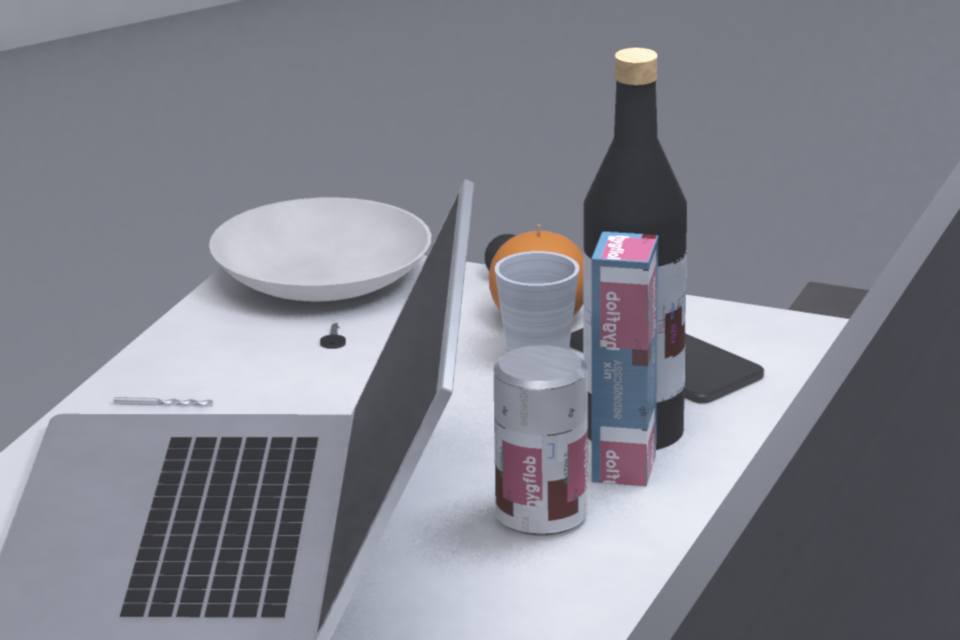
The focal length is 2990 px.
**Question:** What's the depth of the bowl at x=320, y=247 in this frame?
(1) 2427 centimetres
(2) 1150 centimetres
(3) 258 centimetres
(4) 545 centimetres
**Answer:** 3

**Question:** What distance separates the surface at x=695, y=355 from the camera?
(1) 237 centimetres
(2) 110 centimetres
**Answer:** 1

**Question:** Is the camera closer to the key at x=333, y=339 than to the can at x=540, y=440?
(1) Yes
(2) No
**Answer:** 2

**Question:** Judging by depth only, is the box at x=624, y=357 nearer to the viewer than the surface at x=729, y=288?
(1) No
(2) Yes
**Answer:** 2

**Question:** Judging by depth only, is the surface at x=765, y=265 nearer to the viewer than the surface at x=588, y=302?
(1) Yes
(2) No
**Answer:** 2

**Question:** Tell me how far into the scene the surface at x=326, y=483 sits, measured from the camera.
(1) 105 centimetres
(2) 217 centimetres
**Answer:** 2

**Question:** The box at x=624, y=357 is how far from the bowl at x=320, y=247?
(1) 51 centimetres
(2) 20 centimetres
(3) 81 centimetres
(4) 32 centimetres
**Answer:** 1

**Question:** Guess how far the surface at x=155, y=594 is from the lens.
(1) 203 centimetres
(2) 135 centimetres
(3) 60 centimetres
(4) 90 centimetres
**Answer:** 1

